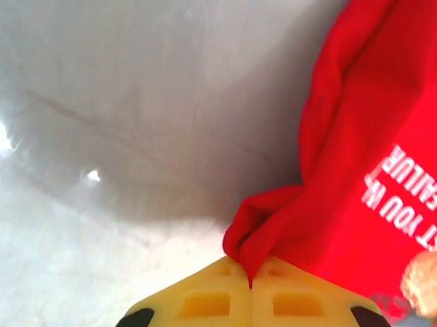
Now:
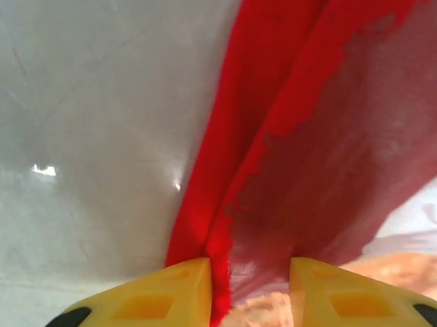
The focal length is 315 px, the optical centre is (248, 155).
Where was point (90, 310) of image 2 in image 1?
on the gripper
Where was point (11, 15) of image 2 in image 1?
out of view
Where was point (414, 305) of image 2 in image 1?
on the gripper
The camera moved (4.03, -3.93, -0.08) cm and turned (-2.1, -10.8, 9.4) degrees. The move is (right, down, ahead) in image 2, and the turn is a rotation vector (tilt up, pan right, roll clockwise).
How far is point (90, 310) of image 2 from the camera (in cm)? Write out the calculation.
Match in image 1: it moves with the camera, so can't triangulate
Depth ≈ 6.2 cm
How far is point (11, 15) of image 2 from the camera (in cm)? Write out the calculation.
Match in image 1: out of view, so can't triangulate
Depth ≈ 5.1 cm
